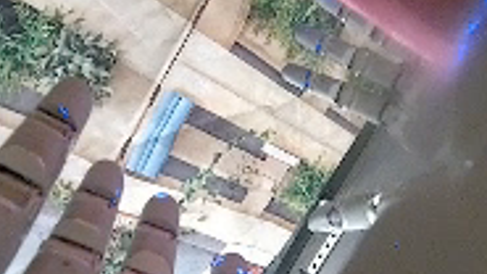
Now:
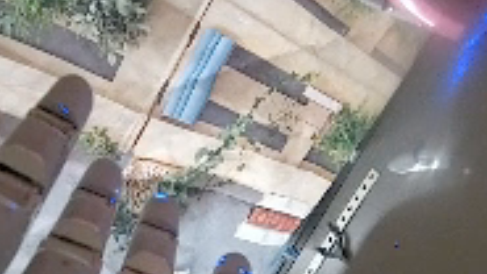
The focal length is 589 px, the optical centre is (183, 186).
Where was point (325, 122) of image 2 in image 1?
[284, 176]
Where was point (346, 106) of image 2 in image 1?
[303, 161]
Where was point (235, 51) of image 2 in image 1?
[195, 110]
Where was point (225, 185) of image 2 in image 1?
[188, 235]
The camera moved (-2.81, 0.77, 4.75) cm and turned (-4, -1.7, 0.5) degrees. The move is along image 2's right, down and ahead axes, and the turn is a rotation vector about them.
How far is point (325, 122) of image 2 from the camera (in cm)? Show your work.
Same point in image 1: (284, 176)
Lens distortion: small, but non-square pixels can throw off triangulation
Estimated depth ≈ 94.6 cm
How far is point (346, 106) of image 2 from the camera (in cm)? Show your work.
Same point in image 1: (303, 161)
Lens distortion: small, but non-square pixels can throw off triangulation
Estimated depth ≈ 95.2 cm
